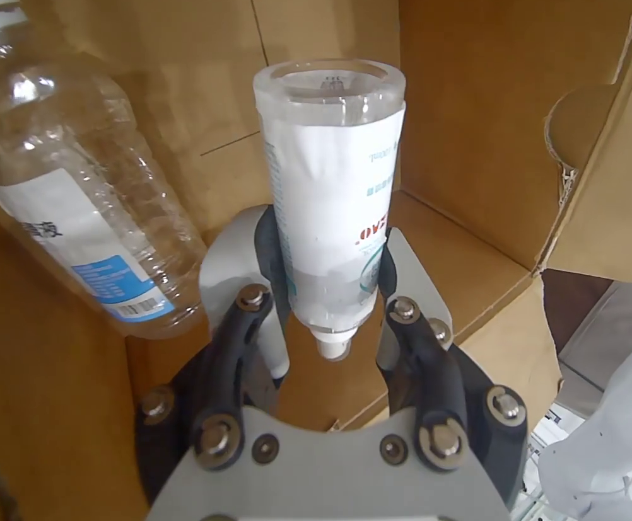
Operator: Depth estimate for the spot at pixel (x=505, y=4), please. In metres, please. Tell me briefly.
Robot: The distance from the camera to the spot at pixel (x=505, y=4) is 0.140 m.
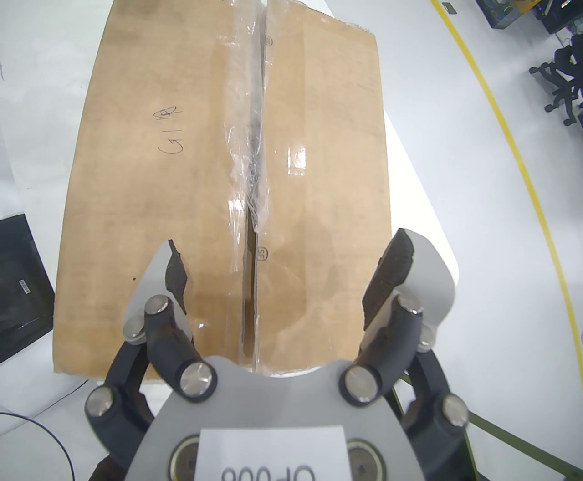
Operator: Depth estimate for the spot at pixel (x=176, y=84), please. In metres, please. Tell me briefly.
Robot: The distance from the camera to the spot at pixel (x=176, y=84) is 0.158 m.
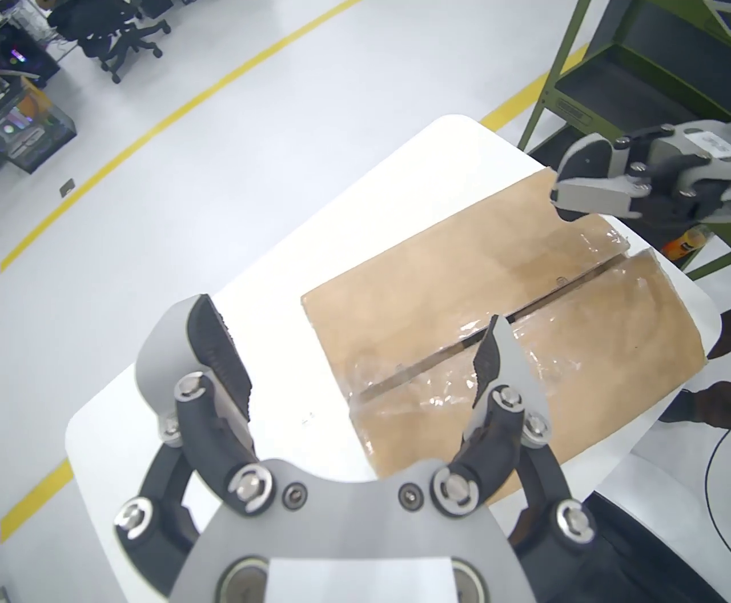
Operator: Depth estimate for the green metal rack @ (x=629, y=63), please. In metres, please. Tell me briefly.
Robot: The distance from the camera to the green metal rack @ (x=629, y=63) is 0.710 m.
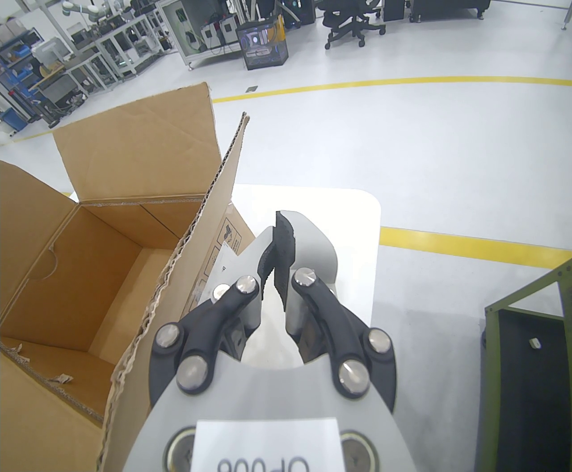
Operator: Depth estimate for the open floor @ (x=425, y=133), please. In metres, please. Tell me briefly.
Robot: The distance from the camera to the open floor @ (x=425, y=133) is 1.250 m.
